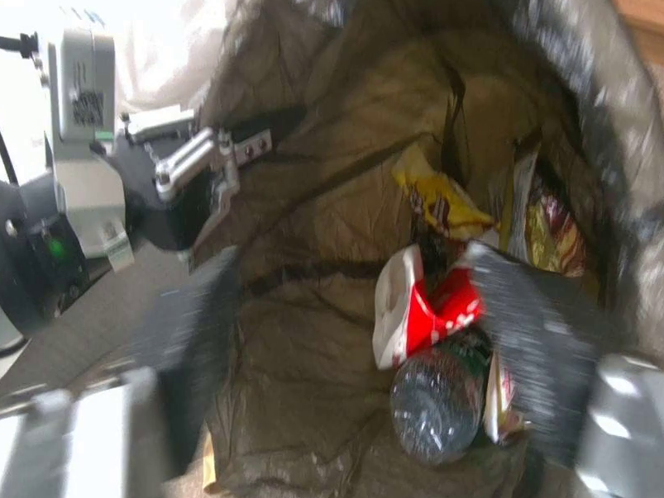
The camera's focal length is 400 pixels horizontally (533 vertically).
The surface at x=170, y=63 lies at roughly 588mm from the camera.
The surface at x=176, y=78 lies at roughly 599mm from the camera.
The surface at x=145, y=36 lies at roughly 567mm from the camera.
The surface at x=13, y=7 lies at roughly 543mm from the camera.
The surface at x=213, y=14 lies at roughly 573mm from the camera.
